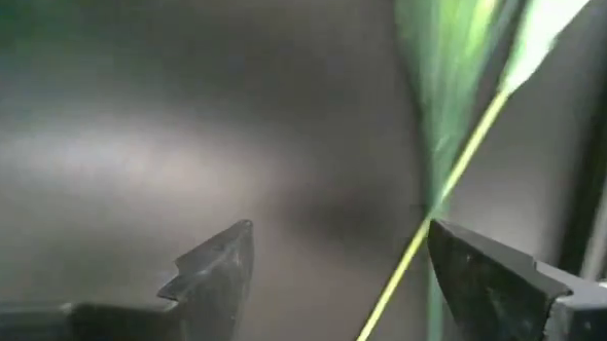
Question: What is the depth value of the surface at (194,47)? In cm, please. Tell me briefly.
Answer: Looks like 21.4 cm.

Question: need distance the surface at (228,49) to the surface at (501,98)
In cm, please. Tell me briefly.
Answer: 16.9 cm

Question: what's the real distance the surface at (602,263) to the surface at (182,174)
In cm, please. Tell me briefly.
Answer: Around 24.8 cm.

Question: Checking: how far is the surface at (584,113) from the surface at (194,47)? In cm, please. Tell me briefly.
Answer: Roughly 23.8 cm in a straight line.

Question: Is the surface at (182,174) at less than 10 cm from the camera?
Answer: no

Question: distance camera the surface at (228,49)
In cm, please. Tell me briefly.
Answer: About 21.2 cm.

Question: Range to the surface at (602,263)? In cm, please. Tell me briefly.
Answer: 17.5 cm, roughly.

